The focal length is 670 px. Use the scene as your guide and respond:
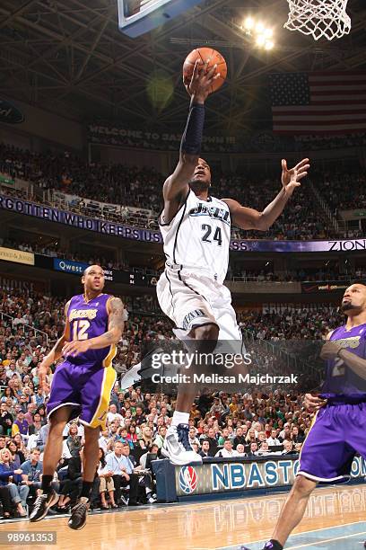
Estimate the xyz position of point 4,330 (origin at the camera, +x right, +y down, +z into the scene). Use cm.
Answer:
(-507, 156, 1884)

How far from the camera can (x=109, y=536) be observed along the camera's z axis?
8.04 m

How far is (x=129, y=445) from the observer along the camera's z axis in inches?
504

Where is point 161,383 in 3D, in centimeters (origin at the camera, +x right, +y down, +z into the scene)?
(-13, 68, 417)

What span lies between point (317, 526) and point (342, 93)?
21.1m

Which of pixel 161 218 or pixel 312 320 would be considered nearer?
pixel 161 218

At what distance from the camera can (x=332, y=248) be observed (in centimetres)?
3041

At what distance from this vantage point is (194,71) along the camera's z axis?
3.70m

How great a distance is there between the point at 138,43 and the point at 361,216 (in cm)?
1388

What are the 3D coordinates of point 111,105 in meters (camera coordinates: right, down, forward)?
(-3.48, -8.26, 32.50)

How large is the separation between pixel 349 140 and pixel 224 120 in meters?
6.91

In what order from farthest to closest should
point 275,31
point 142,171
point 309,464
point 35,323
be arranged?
point 142,171
point 275,31
point 35,323
point 309,464

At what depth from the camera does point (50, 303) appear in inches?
941

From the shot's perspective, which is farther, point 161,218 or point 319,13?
point 319,13

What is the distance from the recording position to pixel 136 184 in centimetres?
3191

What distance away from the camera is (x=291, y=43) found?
92.9 ft

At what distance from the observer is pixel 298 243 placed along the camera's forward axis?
1196 inches

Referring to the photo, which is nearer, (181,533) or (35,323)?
(181,533)

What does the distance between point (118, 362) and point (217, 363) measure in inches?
577

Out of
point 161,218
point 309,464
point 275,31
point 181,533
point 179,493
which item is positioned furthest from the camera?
point 275,31

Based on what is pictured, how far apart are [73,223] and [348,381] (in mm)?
22089

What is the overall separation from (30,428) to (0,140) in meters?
19.9

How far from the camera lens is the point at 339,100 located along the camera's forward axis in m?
26.7
